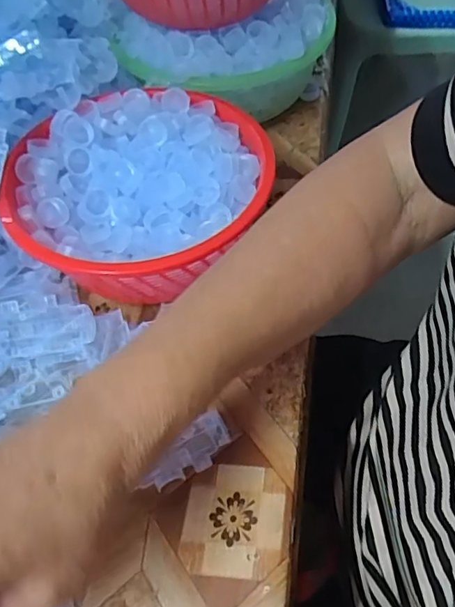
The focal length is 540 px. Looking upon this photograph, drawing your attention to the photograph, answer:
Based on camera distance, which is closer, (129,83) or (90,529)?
(90,529)

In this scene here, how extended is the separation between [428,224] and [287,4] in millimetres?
291

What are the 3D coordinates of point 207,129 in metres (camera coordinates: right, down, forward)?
(-0.013, -0.123, 0.392)

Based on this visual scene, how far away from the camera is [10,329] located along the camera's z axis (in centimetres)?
36.5

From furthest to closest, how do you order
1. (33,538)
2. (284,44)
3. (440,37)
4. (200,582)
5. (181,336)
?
(440,37)
(284,44)
(200,582)
(181,336)
(33,538)

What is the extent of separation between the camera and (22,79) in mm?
405

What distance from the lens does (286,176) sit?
18.85 inches

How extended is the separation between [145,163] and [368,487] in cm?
28.3

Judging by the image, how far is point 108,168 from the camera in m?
0.40

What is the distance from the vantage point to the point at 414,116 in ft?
0.88

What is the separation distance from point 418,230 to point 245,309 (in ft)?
0.37

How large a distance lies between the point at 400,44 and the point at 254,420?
112.1cm

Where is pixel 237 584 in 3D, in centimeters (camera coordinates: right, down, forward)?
(0.6, 15.2, 28.5)

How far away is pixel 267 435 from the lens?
0.34 metres

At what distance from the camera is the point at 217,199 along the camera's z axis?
0.37 m

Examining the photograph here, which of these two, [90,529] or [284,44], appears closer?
[90,529]

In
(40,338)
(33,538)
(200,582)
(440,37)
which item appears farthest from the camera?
(440,37)

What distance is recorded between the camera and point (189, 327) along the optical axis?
24.7cm

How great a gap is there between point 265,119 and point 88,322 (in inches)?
10.73

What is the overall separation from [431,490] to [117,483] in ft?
0.56

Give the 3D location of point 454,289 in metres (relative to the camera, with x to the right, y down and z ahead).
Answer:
(0.123, -0.007, 0.280)

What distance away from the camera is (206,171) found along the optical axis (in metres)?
0.38

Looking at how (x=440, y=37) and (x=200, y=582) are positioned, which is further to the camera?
(x=440, y=37)
